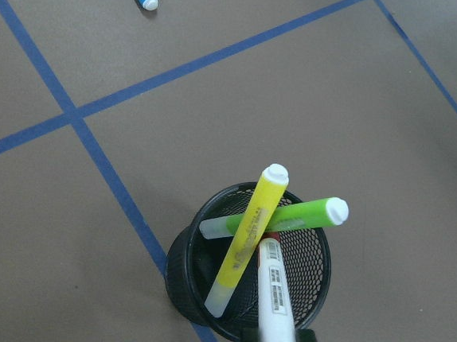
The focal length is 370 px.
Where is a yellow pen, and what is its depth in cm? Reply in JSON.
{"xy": [271, 184], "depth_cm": 18.1}
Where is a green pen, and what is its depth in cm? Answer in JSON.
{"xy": [323, 212], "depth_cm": 17.5}
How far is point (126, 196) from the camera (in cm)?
28.8
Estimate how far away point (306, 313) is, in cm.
22.2
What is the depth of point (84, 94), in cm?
30.2
